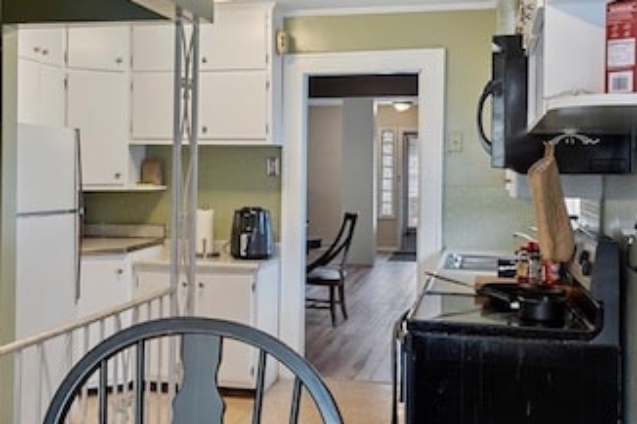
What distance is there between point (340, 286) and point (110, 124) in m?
3.20

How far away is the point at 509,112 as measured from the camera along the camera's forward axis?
2.98m

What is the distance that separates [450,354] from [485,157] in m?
2.92

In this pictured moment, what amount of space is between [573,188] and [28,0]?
238 centimetres

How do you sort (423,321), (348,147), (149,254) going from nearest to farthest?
(423,321), (149,254), (348,147)

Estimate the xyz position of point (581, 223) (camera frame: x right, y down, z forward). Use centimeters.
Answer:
(125, 5, 429)

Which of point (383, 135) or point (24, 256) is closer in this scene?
point (24, 256)

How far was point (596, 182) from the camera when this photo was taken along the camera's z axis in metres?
3.52

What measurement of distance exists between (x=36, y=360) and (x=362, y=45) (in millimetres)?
2877

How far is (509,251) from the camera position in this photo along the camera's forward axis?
531 cm

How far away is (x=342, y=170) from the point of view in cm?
1177

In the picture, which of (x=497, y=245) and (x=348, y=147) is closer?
(x=497, y=245)

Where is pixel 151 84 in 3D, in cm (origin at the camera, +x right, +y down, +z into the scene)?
(-105, -80, 525)

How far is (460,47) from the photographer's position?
5.33 meters

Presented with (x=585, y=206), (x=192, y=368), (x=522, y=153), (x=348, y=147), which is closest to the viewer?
(x=192, y=368)

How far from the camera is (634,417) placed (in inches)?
104

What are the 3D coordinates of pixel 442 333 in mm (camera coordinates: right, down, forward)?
(357, 353, 2577)

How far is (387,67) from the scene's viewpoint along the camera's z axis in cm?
539

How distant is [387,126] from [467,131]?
8700mm

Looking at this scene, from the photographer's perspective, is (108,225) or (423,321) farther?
(108,225)

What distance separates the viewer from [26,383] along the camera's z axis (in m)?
3.71

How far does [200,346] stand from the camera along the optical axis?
1.40m

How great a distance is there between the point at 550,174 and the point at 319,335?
463 centimetres
